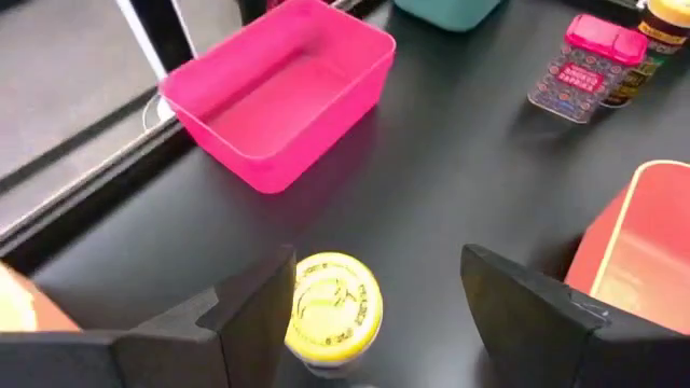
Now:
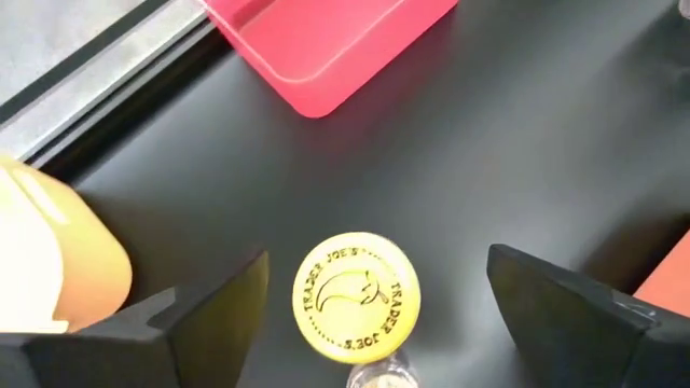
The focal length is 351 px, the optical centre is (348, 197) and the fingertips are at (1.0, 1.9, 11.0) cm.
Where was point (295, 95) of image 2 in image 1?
[257, 171]
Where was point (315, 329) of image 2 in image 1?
[298, 334]
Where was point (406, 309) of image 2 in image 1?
[372, 306]
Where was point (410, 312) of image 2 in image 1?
[375, 309]
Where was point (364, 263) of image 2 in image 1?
[334, 273]
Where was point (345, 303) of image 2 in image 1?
[321, 307]
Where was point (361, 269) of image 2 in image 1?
[332, 278]
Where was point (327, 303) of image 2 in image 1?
[306, 310]
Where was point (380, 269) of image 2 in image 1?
[347, 276]
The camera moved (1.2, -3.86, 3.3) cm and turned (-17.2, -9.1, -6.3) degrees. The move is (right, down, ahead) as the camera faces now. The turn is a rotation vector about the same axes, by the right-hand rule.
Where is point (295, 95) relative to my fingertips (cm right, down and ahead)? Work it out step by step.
In image 1: (257, 171)
Lens distortion: small
Corrected for the turn = (257, 171) rotated by (17.2, 9.1, 6.3) degrees = (320, 54)
Parallax in y = 54 − 95 = -41 px
Pixels from centre = 54 − 197 = -143 px
Depth = (focal length × move down − pixels from centre × move ahead) / parallax = (351 × (-3.86) − (-143) × 3.3) / (-41) = (-1354.86 − (-471.9)) / (-41) = -882.96 / (-41) = 21.5 cm
Right of the camera = (x − centre x) × depth / focal length = (295 − 348) × 21.5 / 351 = -3.2 cm
Down from the camera = (y − centre y) × depth / focal length = (95 − 197) × 21.5 / 351 = -6.2 cm
From the fingertips = (right, down, depth) − fingertips = (-3.2, -6.2, 21.5) − (1.0, 1.9, 11.0) = (-4.2, -8.1, 10.5) cm
If I closed now, would that point be between the fingertips? no
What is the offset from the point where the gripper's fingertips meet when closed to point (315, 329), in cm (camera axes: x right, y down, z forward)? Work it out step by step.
In image 1: (298, 334)
Lens distortion: small
Corrected for the turn = (298, 334) rotated by (17.2, 9.1, 6.3) degrees = (348, 219)
Parallax in y = 219 − 329 = -110 px
Pixels from centre = 219 − 197 = 22 px
Depth = (focal length × move down − pixels from centre × move ahead) / parallax = (351 × (-3.86) − 22 × 3.3) / (-110) = (-1354.86 − 72.6) / (-110) = -1427.46 / (-110) = 13.0 cm
Right of the camera = (x − centre x) × depth / focal length = (315 − 348) × 13.0 / 351 = -1.2 cm
Down from the camera = (y − centre y) × depth / focal length = (329 − 197) × 13.0 / 351 = 4.9 cm
From the fingertips = (right, down, depth) − fingertips = (-1.2, 4.9, 13.0) − (1.0, 1.9, 11.0) = (-2.2, 3.0, 2.0) cm
If I closed now, would that point be between the fingertips? no
